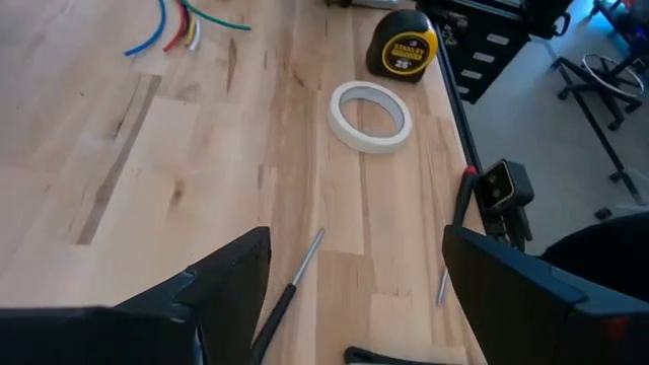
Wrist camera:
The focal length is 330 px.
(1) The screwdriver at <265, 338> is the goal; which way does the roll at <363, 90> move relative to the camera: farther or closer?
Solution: closer
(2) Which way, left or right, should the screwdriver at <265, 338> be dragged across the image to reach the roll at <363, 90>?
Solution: right
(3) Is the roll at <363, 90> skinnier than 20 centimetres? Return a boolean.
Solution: true
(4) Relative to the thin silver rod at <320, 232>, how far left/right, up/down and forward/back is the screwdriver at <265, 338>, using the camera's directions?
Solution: left: 3.9 centimetres, then down: 6.8 centimetres, then back: 6.3 centimetres
